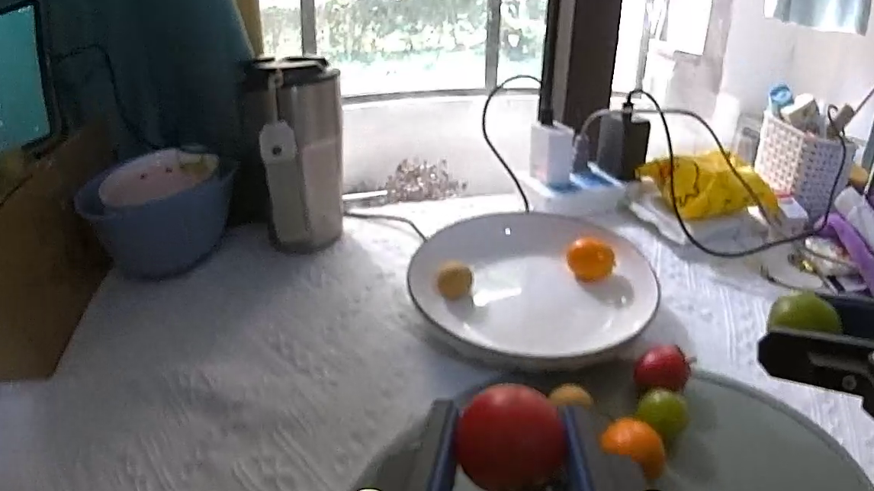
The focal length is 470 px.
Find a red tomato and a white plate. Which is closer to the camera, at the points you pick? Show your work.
Red tomato: at (511, 435), depth ≈ 10.2 cm
White plate: at (528, 315), depth ≈ 32.5 cm
Comparison: 10.2 < 32.5
Answer: red tomato
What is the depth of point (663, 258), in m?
0.41
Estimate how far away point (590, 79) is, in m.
0.50
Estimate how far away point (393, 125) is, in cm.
169.9
